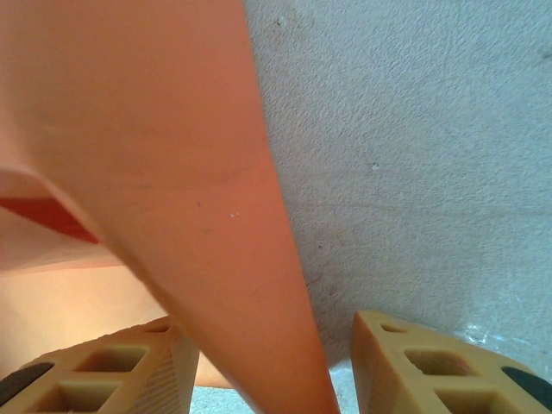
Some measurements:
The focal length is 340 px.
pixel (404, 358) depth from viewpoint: 6.7 centimeters
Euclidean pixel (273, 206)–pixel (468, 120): 5.1 centimeters
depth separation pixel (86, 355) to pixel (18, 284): 5.6 centimeters
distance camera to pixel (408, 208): 8.6 centimeters
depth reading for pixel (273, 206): 9.1 centimeters
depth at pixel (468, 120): 7.8 centimeters
